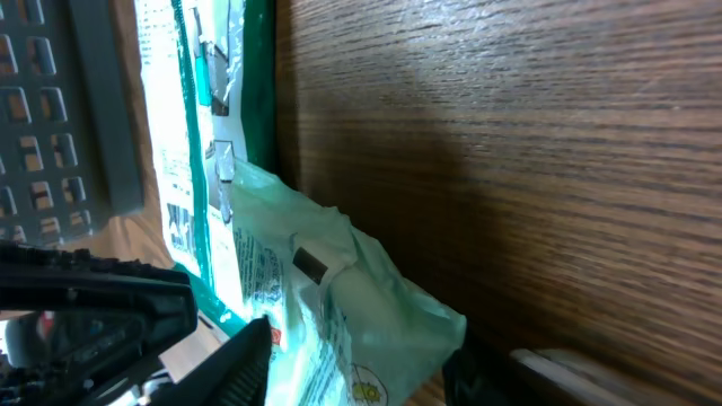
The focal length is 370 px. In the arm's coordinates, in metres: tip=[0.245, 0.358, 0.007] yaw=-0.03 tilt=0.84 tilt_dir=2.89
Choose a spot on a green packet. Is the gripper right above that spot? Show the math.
Green packet: pixel (207, 44)
Going straight down, the gripper lands at: (356, 336)
Offset right in the image ≈ -0.075 m
Offset up in the image ≈ 0.079 m
Image right, in the arm's axes = (cos(yaw), sin(yaw)) = (cos(-0.03), sin(-0.03)) = (1.000, -0.030)
Image up, in the arm's axes = (-sin(yaw), cos(yaw)) = (0.030, 1.000)
Move = offset right * image right + offset up * image up = -0.075 * (1.000, -0.030) + 0.079 * (0.030, 1.000) = (-0.073, 0.081) m
Goal = tip + move = (0.245, 0.358) + (-0.073, 0.081) = (0.172, 0.439) m
Length of the move = sqrt((-0.073)^2 + 0.081^2) = 0.109 m
Lined up (within 0.02 m)? 0.109 >= 0.02, so no
